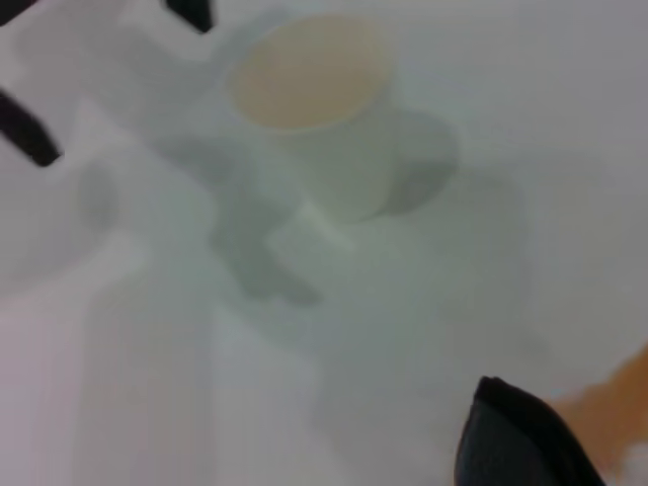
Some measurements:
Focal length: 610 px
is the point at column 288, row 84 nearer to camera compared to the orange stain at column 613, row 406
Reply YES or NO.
NO.
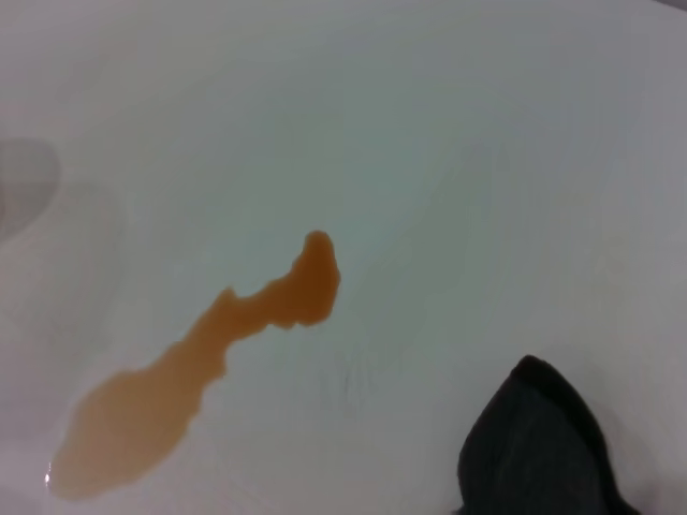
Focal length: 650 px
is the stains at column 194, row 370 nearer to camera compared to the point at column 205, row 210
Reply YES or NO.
YES.
